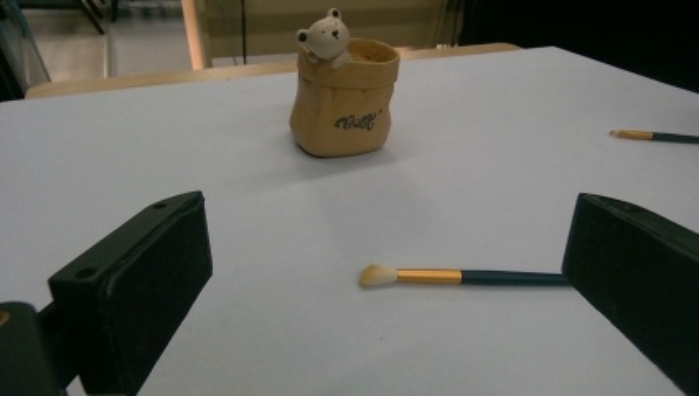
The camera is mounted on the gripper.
How far back from the lens is the point at (409, 278)?
A) 11.2 centimetres B) 6.5 centimetres C) 33.5 centimetres D) 19.4 centimetres
D)
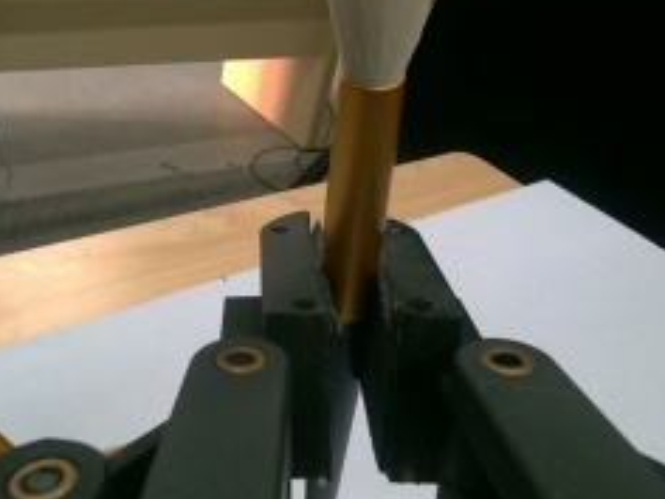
How far back from the lens is the point at (178, 210)?
A) 346.9 centimetres B) 166.1 centimetres C) 79.5 centimetres D) 38.1 centimetres
B)
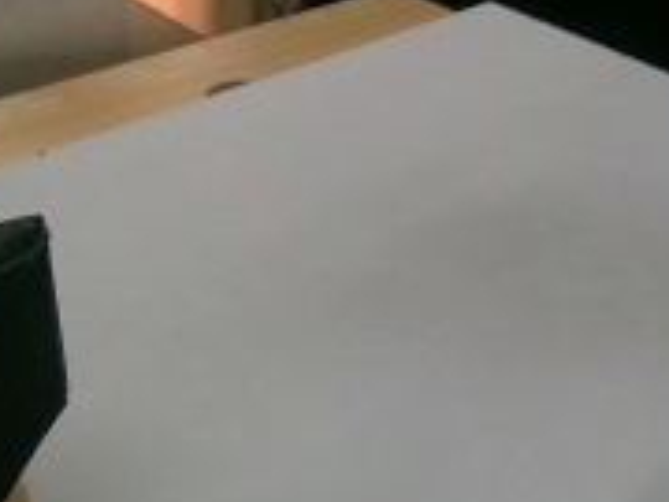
How far back from the lens is the point at (388, 27)?
A) 39.0 centimetres B) 63.1 centimetres C) 101.9 centimetres D) 164.7 centimetres
B)
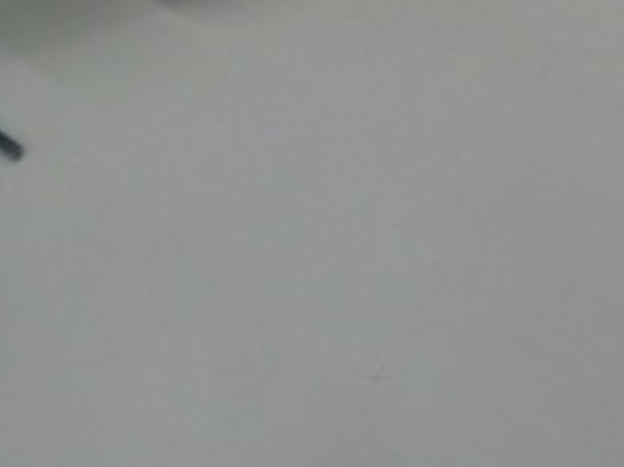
How far back from the lens is the point at (39, 328)?
A) 25.2 centimetres B) 15.9 centimetres
A)
